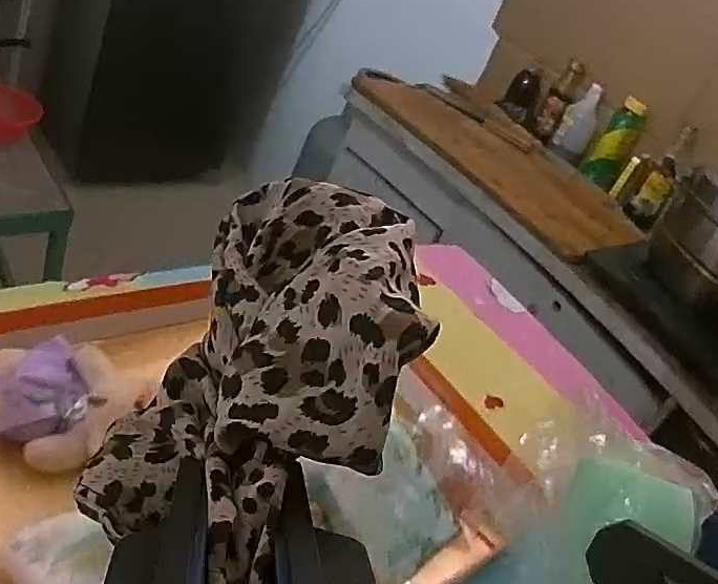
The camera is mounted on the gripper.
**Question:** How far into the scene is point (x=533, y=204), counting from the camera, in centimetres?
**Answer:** That's 110.1 centimetres.

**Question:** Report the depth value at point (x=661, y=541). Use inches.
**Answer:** The camera is 5.7 inches from point (x=661, y=541).

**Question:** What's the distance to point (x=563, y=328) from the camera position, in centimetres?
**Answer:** Close to 103.1 centimetres.

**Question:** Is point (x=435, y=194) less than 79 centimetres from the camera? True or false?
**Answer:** False

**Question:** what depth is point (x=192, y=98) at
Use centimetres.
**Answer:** Around 204.0 centimetres.

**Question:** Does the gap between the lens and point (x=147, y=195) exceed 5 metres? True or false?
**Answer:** False

